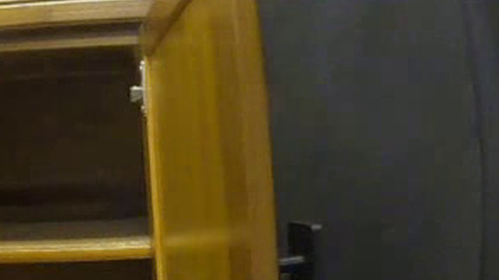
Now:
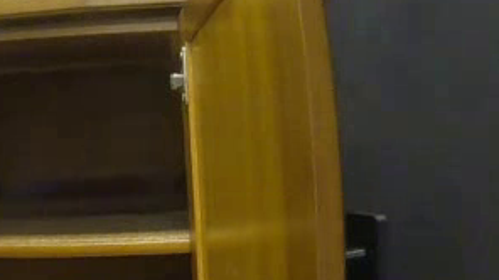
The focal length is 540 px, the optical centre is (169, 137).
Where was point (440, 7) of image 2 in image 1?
[401, 16]
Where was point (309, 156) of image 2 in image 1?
[245, 169]
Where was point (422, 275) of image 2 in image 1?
[384, 278]
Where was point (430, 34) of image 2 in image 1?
[391, 42]
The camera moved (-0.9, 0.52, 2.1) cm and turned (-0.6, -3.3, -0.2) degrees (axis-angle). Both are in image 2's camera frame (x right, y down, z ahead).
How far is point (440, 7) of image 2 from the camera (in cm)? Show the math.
Match in image 1: (401, 16)
Lens distortion: too large to triangulate
Depth by eye ≈ 98.7 cm
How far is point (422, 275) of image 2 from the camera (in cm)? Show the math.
Match in image 1: (384, 278)
Lens distortion: too large to triangulate
Depth by eye ≈ 93.3 cm
